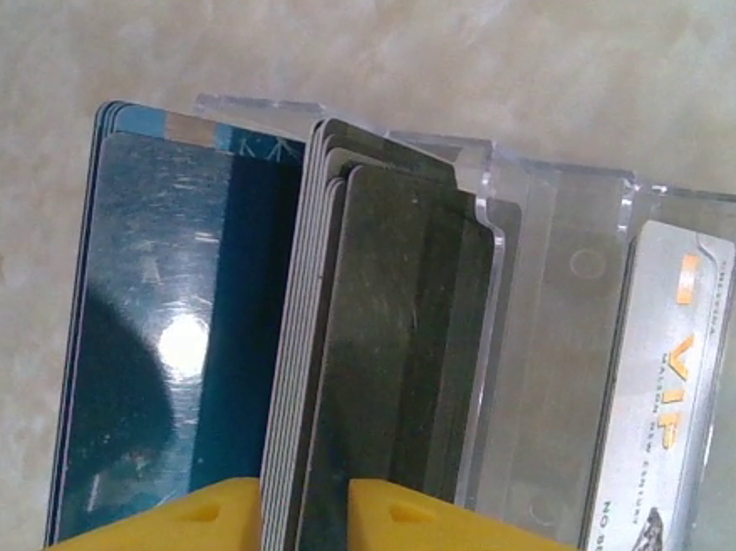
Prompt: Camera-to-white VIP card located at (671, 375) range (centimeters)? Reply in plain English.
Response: About 13.9 centimetres from the camera.

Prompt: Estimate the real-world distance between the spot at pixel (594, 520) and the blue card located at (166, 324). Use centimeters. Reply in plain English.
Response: Straight line: 9.3 centimetres.

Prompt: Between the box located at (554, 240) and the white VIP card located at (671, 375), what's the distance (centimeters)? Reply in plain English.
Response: It's about 3.7 centimetres.

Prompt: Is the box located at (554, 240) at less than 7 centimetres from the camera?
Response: No.

